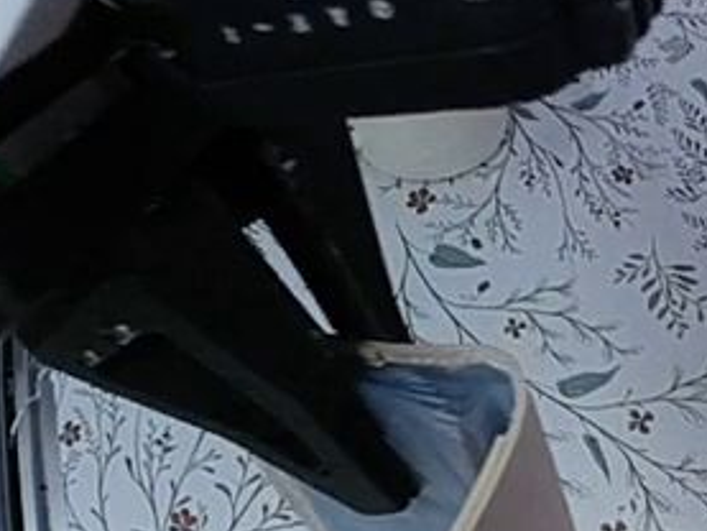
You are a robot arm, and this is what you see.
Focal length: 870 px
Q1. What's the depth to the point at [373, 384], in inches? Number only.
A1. 5.9

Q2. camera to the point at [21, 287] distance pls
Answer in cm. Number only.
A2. 10.9

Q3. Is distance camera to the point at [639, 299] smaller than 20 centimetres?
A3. No

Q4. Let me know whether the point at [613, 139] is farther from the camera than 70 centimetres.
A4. No

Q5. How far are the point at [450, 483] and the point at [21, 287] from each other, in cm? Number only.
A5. 8.4

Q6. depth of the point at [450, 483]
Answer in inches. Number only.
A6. 6.1

